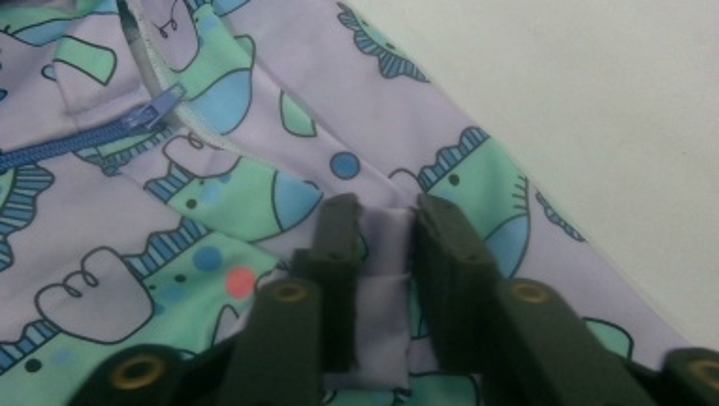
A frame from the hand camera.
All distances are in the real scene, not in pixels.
How far off is pixel (433, 234) from pixel (245, 156)? A rough figure will do. -> Best guess: 58 mm.
How far off is pixel (55, 346) from whoever took this picture? A rough figure will do. -> 77 mm from the camera.
How far is pixel (701, 341) from me, looking through this camera? A rough figure will do. -> The camera is 101 mm from pixel (701, 341).
Estimate depth: pixel (74, 53). A rough figure will do. -> Looks like 112 mm.
Which has the larger depth value, pixel (565, 140) or pixel (433, 234)? -> Pixel (565, 140) is more distant.
Say the depth of pixel (245, 156). A rough figure will do. -> I'd say 109 mm.
